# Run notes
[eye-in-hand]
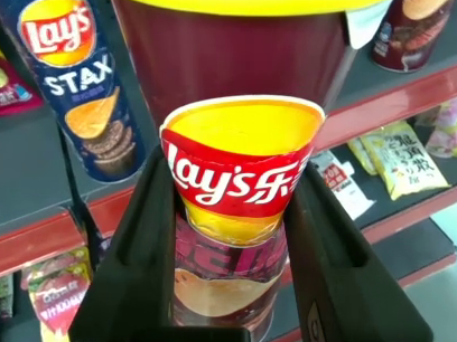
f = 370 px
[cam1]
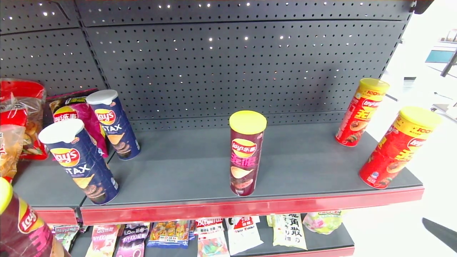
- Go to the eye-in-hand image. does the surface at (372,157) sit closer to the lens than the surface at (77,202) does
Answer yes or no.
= No.
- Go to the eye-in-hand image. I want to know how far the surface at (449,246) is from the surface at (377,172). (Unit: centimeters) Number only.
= 52.7
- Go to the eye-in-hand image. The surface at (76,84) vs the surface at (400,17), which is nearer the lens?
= surface at (76,84)
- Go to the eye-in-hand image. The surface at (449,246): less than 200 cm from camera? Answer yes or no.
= Yes.
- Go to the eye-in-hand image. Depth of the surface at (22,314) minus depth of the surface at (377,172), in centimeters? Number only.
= -16.9
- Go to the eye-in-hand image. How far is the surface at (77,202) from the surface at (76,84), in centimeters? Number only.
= 13.4
